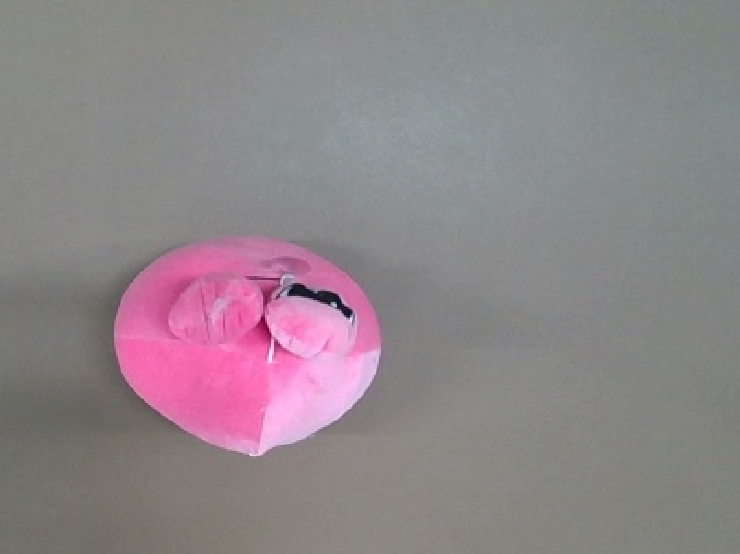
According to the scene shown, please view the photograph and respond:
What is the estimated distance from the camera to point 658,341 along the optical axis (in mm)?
618

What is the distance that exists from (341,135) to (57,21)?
232mm

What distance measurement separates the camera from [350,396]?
47.3 centimetres

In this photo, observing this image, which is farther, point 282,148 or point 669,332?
point 669,332

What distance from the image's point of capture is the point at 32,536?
568 mm

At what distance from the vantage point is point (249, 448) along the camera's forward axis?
460 millimetres

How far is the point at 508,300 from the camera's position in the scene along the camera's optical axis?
598mm

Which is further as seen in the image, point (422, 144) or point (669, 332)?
point (669, 332)

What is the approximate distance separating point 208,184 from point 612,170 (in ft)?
1.05

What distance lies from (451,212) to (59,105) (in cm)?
31.8

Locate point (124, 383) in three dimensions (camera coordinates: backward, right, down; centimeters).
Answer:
(-56.5, -20.2, 8.8)

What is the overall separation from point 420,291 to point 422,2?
0.727ft

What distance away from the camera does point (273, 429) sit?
0.45 meters

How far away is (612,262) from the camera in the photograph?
0.60 meters

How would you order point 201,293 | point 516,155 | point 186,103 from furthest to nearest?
point 516,155 → point 186,103 → point 201,293

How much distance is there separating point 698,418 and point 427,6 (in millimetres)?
408

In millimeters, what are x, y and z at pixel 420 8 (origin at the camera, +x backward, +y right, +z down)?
(-563, 37, -204)

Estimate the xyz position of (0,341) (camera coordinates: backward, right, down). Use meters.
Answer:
(-0.547, -0.300, 0.052)

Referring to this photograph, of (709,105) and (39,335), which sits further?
(709,105)

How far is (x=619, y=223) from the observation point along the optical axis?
602mm

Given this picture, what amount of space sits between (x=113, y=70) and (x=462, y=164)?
281mm

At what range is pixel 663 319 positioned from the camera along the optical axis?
61.6 centimetres

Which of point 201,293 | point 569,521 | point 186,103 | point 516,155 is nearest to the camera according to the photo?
point 201,293
